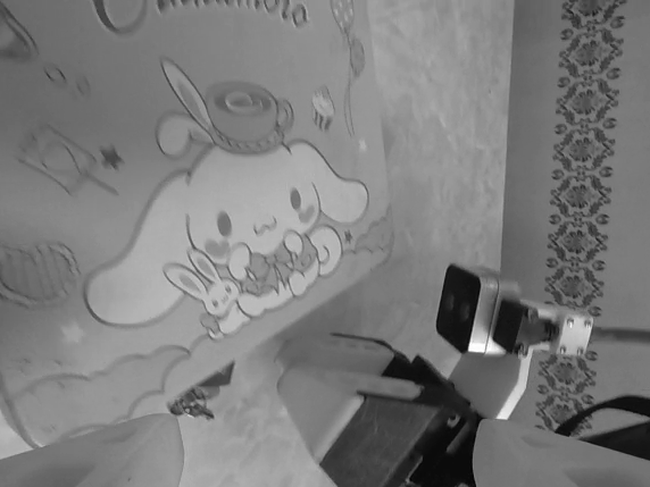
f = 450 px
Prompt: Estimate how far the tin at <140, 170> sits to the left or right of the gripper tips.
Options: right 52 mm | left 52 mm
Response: left 52 mm

